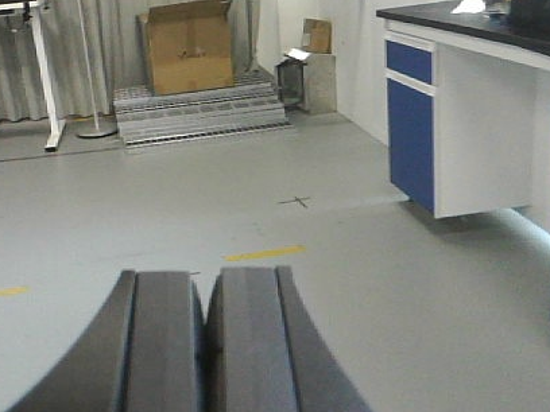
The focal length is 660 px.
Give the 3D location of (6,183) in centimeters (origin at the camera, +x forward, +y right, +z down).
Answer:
(317.2, -131.9, -10.4)

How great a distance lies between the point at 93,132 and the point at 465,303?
265.4 cm

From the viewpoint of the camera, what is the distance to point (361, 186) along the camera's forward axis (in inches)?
114.01

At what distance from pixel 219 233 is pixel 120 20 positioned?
232.9 cm

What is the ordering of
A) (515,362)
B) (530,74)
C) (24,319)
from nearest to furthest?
(515,362) → (24,319) → (530,74)

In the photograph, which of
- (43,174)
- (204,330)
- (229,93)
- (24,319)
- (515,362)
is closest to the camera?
(204,330)

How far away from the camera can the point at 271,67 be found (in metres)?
4.58

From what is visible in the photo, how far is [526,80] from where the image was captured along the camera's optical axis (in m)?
2.20

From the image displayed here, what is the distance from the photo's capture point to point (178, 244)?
7.980 feet

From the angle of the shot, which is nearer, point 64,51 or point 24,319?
point 24,319

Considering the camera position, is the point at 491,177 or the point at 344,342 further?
the point at 491,177

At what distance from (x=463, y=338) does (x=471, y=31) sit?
816mm

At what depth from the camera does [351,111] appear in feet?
12.81

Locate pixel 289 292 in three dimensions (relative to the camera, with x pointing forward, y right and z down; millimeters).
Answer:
(108, 2, 14)

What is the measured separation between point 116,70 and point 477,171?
9.208 ft

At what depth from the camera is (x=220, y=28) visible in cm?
383.7

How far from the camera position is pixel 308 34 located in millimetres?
4047

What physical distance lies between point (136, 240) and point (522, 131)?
139.0cm

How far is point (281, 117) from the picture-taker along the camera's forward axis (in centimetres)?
383.8

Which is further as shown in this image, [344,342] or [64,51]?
[64,51]

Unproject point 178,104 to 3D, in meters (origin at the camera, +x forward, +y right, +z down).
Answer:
(3.856, -0.564, -0.598)

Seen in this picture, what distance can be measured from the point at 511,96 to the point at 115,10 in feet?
9.31

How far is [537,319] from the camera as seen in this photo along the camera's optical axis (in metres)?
1.90
